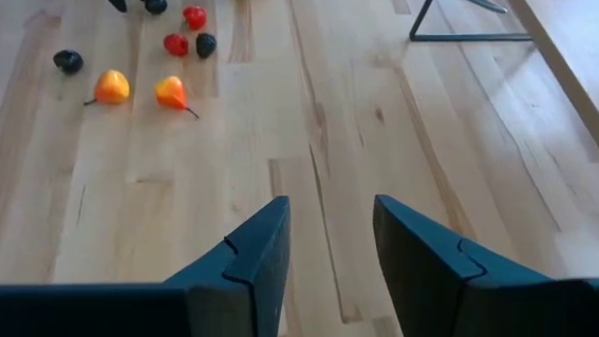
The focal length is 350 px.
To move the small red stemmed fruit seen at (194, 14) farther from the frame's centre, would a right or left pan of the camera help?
Right
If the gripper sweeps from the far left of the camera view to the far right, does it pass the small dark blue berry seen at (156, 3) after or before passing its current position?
Before
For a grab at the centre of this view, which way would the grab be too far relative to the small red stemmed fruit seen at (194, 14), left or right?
Right
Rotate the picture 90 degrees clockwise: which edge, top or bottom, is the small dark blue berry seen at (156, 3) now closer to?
Top
